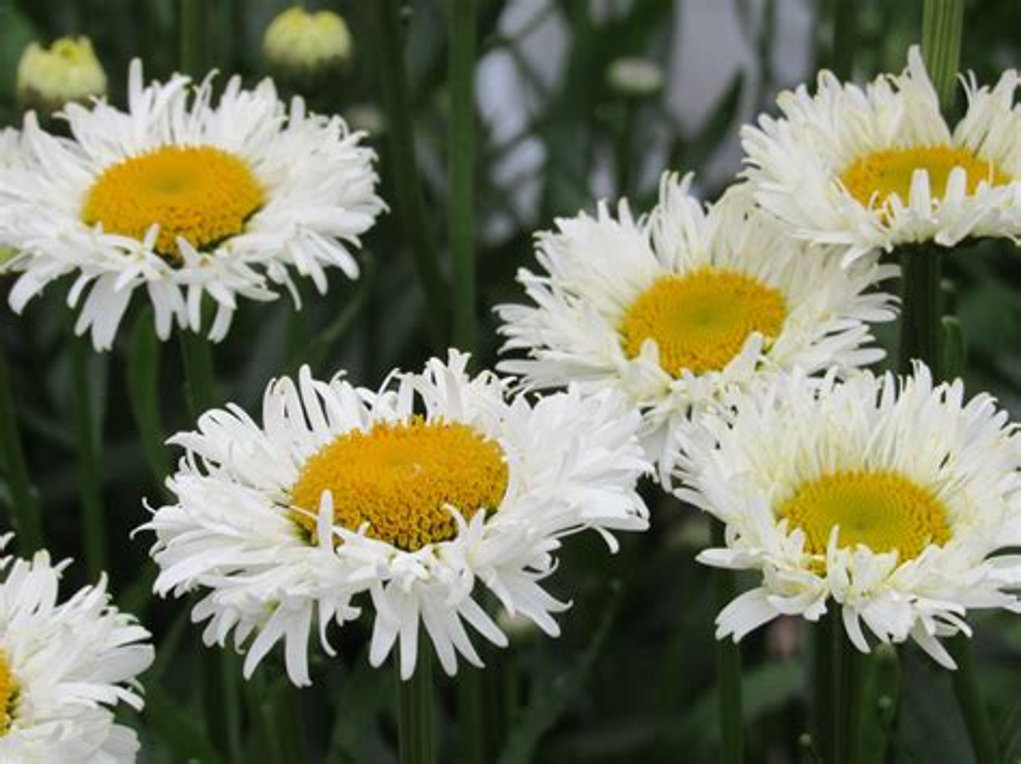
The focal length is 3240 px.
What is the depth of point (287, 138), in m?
0.691
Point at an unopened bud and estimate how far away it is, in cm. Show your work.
Position in the image: (306, 41)
Opposite edges: (263, 44), (350, 39)
Size in pixels = sqrt((350 - 263)**2 + (44 - 39)**2) = 87 px
Actual size ~ 2.0 cm
Depth = focal length * actual size / size in pixels = 3240 * 2.0 / 87 = 74.5 cm
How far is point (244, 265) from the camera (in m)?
0.655
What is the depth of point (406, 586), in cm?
53.2
